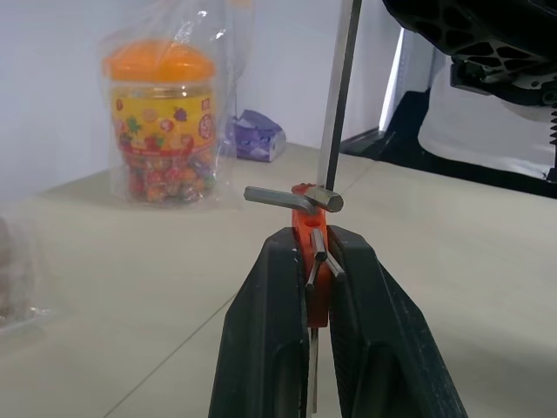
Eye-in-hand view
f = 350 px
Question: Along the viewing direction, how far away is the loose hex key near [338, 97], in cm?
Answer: 8.9 centimetres

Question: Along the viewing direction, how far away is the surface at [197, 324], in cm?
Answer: 29.4 centimetres

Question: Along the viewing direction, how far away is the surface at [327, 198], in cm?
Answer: 8.3 centimetres

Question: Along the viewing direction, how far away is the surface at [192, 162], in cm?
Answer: 47.7 centimetres

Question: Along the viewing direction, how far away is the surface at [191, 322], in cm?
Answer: 29.5 centimetres

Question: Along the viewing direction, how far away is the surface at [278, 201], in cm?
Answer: 9.1 centimetres

